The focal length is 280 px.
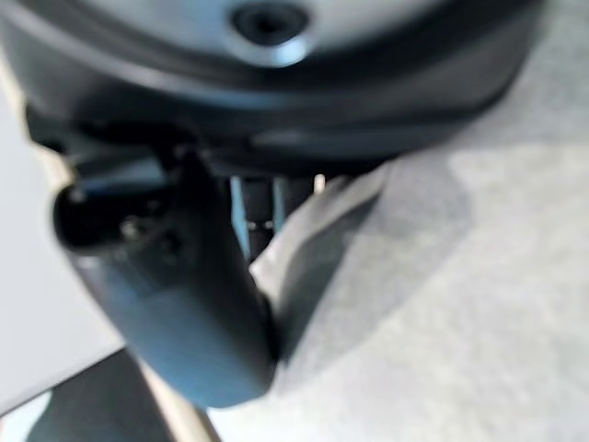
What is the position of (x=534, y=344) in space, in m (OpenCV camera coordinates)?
(0.045, 0.022, 0.052)

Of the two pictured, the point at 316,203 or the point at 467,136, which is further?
the point at 316,203

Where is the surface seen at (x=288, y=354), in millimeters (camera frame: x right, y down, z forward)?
(-1, 37, 82)

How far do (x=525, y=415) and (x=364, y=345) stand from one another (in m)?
0.032

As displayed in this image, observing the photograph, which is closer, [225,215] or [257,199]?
[225,215]

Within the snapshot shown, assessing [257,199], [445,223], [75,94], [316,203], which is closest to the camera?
[75,94]

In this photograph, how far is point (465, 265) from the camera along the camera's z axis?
0.063m

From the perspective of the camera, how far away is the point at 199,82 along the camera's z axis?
1.79 inches

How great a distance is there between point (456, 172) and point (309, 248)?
4.3 cm

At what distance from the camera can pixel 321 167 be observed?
0.072 meters

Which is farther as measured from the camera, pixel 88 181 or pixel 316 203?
pixel 316 203

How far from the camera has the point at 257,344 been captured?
0.080 meters

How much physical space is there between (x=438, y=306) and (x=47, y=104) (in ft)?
0.289

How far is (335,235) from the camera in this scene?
0.262 ft

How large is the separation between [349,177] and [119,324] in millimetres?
70

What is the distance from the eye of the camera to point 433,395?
0.059 metres

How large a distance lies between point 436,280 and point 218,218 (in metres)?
0.053

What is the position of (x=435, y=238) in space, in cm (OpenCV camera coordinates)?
(3.5, 0.2, 6.7)

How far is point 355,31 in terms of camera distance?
0.045 m

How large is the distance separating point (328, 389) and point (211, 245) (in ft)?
0.158

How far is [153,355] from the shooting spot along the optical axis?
0.069 meters

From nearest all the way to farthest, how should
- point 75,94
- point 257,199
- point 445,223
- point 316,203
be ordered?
point 75,94 < point 445,223 < point 316,203 < point 257,199

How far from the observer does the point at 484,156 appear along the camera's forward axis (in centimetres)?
6.4
